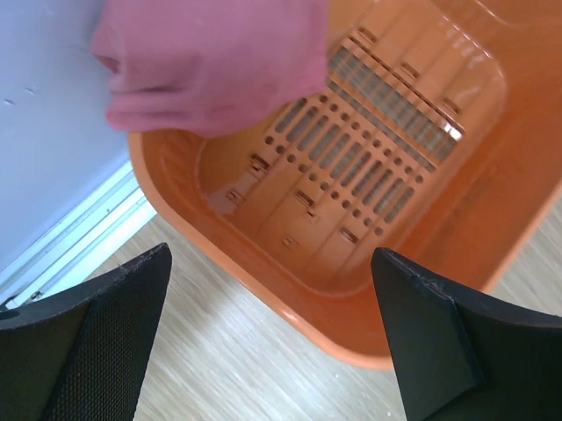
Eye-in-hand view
distance from camera to the spot at column 256, row 37 ... 8 inches
estimated depth of the spot at column 111, row 260 ... 15 inches
the spot at column 294, row 389 observed depth ... 16 inches
